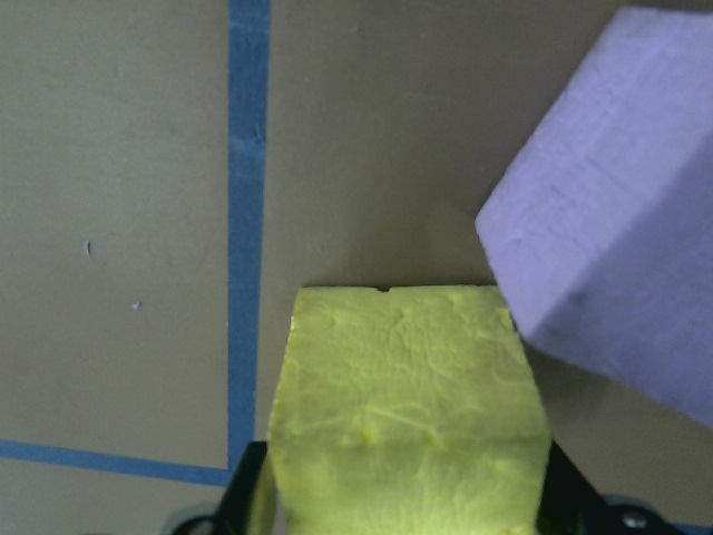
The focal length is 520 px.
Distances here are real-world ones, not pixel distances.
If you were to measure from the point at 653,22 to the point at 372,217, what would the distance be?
79 mm

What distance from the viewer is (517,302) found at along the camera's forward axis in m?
0.10

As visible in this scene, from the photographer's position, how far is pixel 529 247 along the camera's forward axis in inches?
4.17

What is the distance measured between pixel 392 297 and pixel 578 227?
0.07 m

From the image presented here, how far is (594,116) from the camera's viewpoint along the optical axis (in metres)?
0.11

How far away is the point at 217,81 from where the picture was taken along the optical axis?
13.0cm

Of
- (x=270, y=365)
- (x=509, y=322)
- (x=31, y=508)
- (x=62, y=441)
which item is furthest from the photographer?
(x=31, y=508)

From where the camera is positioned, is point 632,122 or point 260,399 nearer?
point 632,122

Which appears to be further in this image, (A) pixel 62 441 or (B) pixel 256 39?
(A) pixel 62 441

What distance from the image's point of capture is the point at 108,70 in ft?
0.43

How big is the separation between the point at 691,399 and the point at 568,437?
0.10 metres

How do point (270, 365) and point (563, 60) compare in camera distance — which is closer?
point (563, 60)

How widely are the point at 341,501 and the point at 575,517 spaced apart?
0.180 feet

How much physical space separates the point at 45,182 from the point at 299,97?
78 mm

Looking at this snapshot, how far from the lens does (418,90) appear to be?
5.08 inches

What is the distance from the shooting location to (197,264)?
157mm

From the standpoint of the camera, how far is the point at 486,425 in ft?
0.35

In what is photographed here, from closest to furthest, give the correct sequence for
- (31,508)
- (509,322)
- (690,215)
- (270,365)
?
(690,215), (509,322), (270,365), (31,508)

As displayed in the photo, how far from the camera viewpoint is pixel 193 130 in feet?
0.45

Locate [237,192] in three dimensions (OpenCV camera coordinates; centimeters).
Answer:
(-3.5, -2.1, 14.5)

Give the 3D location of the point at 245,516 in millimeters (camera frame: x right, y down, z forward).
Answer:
(-26, 57, 117)

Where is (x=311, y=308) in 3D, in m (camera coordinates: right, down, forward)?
(-0.014, 0.012, 0.147)
